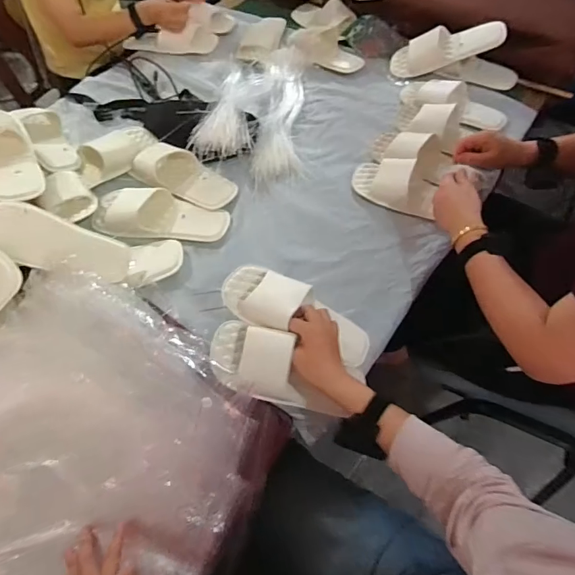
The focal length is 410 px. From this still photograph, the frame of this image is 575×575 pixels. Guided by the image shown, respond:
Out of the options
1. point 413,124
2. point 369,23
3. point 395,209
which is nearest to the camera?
point 395,209

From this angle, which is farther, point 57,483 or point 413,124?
point 413,124

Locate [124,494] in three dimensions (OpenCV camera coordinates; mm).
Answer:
(-208, 265, 516)

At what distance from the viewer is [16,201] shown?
2.156ft

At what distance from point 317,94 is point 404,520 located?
865 mm

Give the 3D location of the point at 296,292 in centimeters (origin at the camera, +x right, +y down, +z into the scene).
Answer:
(1.3, 0.7, 60.6)

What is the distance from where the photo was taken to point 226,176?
0.817m

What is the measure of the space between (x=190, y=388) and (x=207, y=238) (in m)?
0.306

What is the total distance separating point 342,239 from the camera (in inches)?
28.84

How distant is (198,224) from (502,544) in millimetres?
643

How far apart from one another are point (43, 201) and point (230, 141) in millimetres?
361

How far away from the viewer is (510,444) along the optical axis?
1.119 m

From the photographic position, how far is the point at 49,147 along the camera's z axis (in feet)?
2.695

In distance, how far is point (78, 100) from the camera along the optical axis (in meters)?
0.963

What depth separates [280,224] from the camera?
2.497ft

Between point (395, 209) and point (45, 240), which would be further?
point (395, 209)

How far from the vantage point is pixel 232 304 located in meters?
0.593

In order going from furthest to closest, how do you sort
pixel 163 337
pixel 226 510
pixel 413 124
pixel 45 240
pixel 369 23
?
pixel 369 23 → pixel 413 124 → pixel 45 240 → pixel 163 337 → pixel 226 510

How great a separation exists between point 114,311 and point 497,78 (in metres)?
0.929

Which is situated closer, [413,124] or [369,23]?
[413,124]

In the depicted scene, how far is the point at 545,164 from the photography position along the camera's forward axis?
2.432ft

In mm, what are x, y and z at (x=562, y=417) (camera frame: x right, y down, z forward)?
(491, 232, 738)

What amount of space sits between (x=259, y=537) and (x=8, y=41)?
4.768 feet
